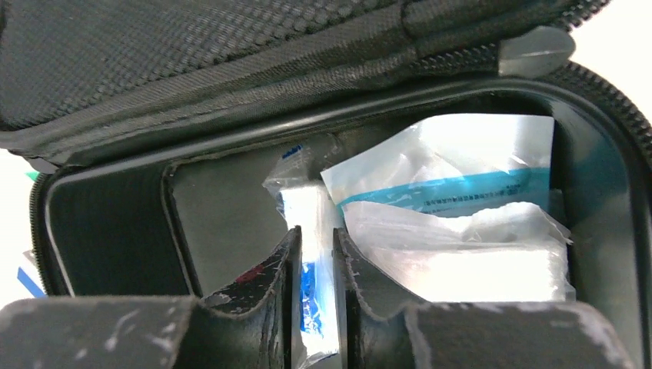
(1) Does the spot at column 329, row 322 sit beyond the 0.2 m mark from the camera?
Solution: nope
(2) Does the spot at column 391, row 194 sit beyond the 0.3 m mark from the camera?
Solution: nope
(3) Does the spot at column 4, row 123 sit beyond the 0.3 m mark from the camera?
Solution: nope
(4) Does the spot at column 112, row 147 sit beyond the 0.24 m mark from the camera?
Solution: nope
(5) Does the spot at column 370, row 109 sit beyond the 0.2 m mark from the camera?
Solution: nope
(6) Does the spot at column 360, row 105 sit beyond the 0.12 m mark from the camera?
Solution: nope
